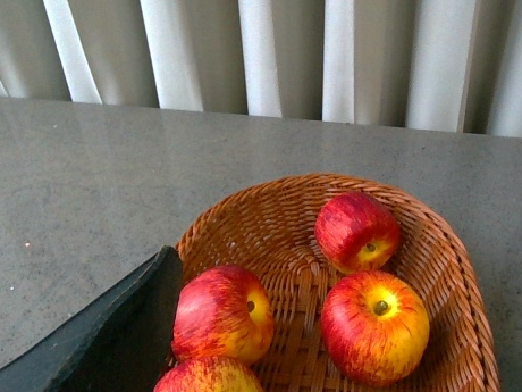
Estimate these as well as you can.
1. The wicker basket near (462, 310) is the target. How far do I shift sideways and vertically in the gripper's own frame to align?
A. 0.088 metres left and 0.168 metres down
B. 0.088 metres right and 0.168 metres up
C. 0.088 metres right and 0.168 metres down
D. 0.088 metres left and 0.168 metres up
C. 0.088 metres right and 0.168 metres down
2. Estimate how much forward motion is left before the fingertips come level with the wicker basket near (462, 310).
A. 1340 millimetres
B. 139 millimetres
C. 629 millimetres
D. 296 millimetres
B. 139 millimetres
